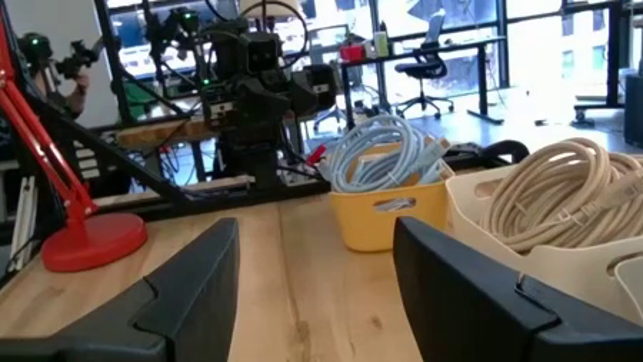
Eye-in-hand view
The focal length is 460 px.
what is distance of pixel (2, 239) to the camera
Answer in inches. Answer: about 29.2 in
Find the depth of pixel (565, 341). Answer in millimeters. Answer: about 62 mm
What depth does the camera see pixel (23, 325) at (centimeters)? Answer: about 48.5 cm
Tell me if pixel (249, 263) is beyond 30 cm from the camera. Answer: yes
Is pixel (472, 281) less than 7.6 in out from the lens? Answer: yes
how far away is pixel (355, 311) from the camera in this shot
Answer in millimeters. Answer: about 449 mm
